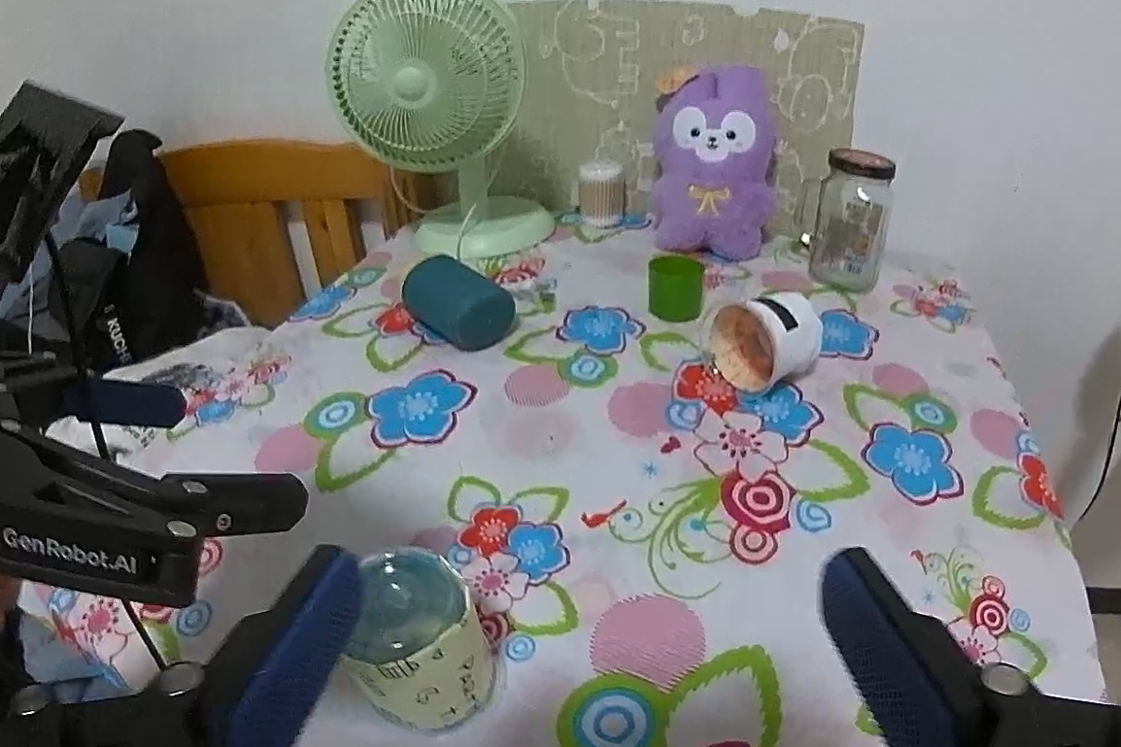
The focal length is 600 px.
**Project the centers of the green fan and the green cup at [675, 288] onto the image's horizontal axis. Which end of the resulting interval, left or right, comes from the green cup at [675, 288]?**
Right.

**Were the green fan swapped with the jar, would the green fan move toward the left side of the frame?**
No.

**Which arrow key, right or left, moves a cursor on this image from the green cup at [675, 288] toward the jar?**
Right.

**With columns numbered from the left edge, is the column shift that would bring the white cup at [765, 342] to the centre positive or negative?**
Negative.

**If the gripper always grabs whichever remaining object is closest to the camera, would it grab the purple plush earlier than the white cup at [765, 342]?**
No.

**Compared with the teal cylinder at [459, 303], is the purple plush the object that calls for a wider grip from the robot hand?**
Yes.

